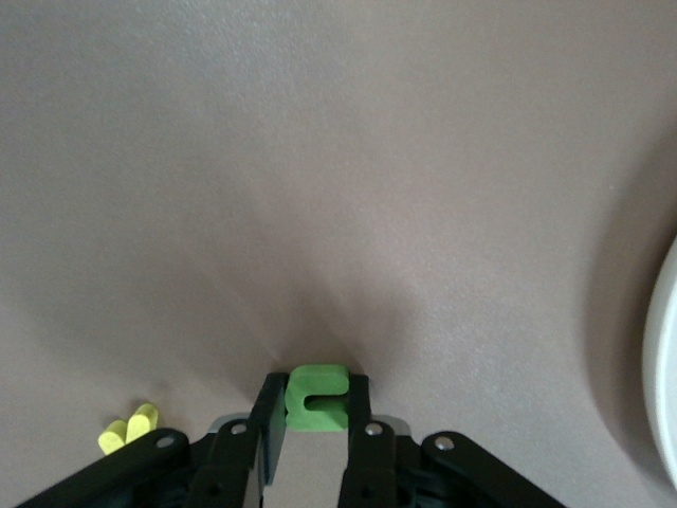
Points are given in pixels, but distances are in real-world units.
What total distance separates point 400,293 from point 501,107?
7.5 centimetres

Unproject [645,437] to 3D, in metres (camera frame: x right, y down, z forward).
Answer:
(0.124, 0.073, 0.166)

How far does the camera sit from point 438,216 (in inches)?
5.87

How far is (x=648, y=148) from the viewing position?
0.483 feet

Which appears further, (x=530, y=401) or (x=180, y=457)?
(x=530, y=401)

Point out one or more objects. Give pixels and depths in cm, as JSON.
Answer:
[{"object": "green letter", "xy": [316, 398], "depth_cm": 15.5}]

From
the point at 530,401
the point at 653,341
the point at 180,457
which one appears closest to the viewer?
the point at 180,457

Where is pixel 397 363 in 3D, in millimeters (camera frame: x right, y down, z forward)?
(21, 40, 158)

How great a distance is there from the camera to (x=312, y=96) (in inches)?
5.56

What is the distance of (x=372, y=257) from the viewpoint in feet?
0.49

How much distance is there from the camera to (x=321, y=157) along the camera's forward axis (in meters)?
0.14

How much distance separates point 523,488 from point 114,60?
17.4 cm

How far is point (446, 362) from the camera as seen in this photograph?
158mm

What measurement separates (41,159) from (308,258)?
99 millimetres

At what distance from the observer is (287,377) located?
15.6 centimetres

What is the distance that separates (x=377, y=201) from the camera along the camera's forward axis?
0.484 feet

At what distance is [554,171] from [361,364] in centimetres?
10.1

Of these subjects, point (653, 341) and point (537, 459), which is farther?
point (537, 459)
